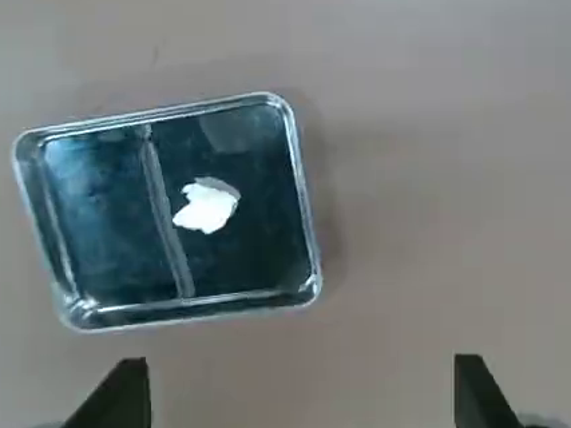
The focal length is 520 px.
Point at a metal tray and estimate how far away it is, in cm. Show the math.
Position in the image: (102, 181)
Opposite edges: (39, 238), (307, 195)
Apparent size = √((307 - 39)² + (238 - 195)²) = 271 px
Actual size ≈ 26.5 cm
Depth = focal length · actual size / apparent size = 520 · 26.5 / 271 = 50.8 cm
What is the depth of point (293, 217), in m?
0.482
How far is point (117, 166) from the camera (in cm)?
48.2
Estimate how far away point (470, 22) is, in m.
0.436
